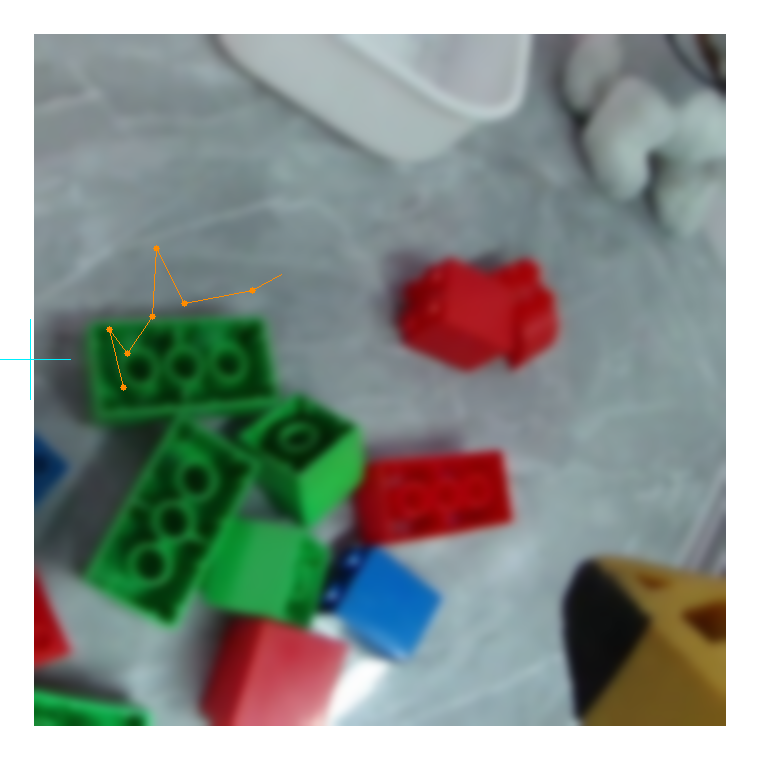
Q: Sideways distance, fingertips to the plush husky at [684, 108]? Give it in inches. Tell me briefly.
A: 10.2 inches right or so.
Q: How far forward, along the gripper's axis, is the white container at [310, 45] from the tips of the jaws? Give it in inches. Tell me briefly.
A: Close to 9.0 inches.
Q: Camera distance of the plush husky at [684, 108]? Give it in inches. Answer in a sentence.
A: That's 14.3 inches.
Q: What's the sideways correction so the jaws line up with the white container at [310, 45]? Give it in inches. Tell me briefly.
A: For the white container at [310, 45]: 0.3 inches right.
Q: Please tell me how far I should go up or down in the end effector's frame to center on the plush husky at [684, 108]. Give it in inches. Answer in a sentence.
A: Moving 0.8 inches up aligns it.
